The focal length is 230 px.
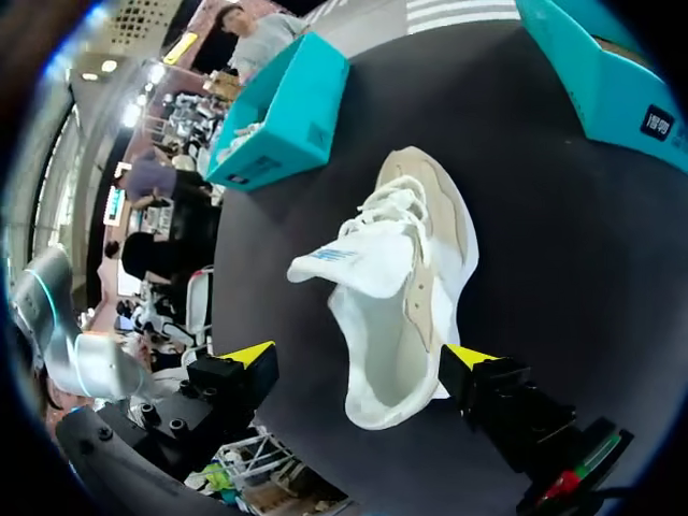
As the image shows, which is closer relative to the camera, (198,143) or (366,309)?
(366,309)

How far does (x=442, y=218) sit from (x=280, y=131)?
26.9 centimetres

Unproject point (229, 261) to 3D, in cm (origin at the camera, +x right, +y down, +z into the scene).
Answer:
(-40.2, -0.8, 62.2)

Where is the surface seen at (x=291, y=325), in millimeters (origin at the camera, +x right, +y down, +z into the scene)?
(-125, 114, 400)

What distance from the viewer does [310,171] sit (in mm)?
405

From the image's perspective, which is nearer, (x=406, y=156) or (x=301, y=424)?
(x=406, y=156)

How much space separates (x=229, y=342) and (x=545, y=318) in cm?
76.2

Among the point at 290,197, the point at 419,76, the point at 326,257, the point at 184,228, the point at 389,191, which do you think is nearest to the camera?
the point at 326,257

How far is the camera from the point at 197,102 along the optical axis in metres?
2.418

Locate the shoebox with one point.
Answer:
[608,81]

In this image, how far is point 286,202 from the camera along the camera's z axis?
17.51 inches

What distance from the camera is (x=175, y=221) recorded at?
1395 millimetres

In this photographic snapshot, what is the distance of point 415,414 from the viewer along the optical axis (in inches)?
9.43

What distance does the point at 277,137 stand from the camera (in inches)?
11.43

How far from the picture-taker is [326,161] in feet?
1.223

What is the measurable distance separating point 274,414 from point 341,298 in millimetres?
451

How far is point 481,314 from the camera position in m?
0.212

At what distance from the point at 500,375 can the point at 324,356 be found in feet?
1.047
